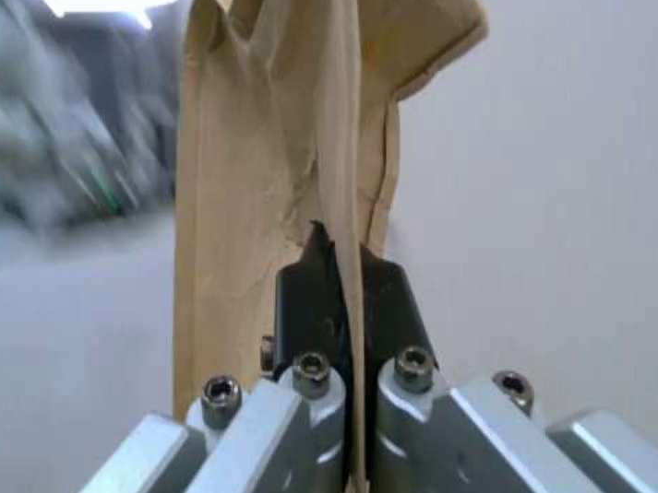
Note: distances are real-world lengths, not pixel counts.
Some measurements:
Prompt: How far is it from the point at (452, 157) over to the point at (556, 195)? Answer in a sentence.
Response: The actual distance between the point at (452, 157) and the point at (556, 195) is close to 21.6 centimeters.

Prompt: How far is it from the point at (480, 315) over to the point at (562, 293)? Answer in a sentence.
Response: The actual distance between the point at (480, 315) and the point at (562, 293) is close to 16.5 centimeters.

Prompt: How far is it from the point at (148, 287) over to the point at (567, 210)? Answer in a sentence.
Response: The actual distance between the point at (148, 287) and the point at (567, 210) is close to 66.8 centimeters.

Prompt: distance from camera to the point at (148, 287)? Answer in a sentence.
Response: Relative to the camera, the point at (148, 287) sits at a depth of 66.7 centimeters.

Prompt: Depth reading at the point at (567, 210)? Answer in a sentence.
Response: The depth at the point at (567, 210) is 75.4 centimeters.

